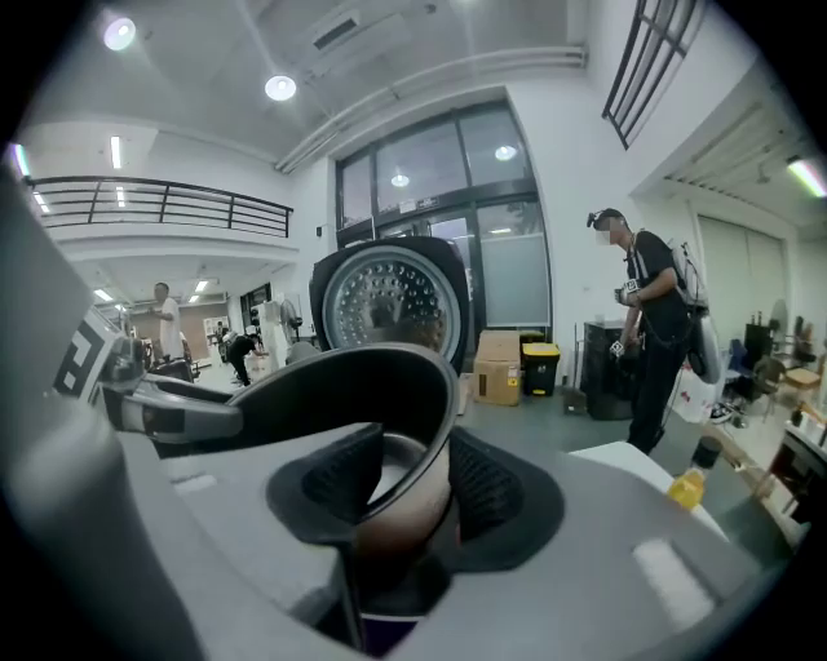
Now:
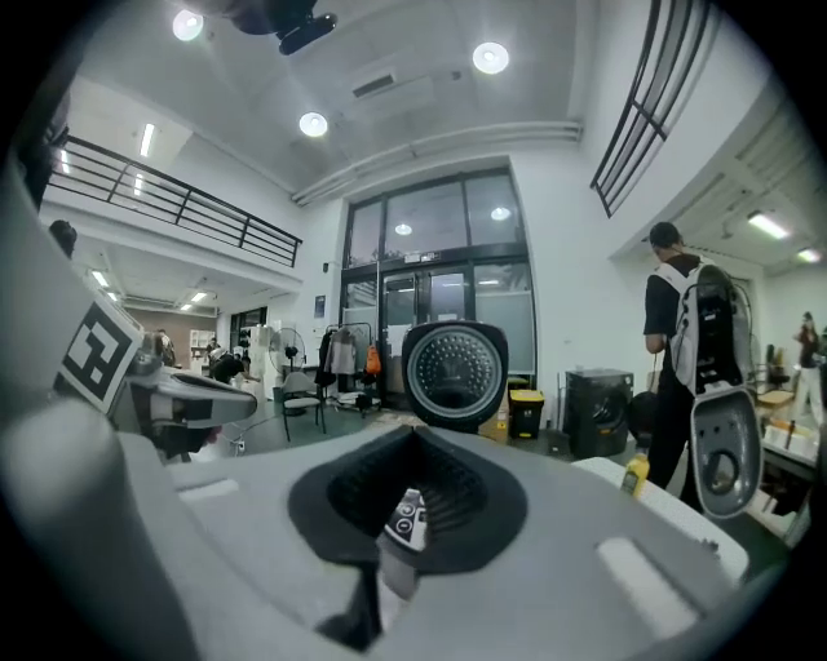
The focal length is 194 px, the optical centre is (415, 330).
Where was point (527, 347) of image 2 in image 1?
[542, 296]
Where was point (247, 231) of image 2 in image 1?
[234, 211]
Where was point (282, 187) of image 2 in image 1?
[263, 159]
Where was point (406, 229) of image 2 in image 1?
[403, 180]
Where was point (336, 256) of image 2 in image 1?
[328, 218]
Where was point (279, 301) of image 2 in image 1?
[280, 274]
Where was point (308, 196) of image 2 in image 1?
[291, 162]
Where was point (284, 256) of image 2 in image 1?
[277, 227]
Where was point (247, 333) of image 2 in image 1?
[256, 312]
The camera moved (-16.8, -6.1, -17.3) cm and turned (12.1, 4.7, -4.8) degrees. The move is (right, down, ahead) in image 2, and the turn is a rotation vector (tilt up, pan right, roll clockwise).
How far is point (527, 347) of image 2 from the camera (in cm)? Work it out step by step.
Match in image 1: (542, 296)
Lens distortion: too large to triangulate
Depth ~ 263.1 cm
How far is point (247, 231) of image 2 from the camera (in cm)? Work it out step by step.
Match in image 1: (234, 211)
Lens distortion: too large to triangulate
Depth ~ 281.3 cm
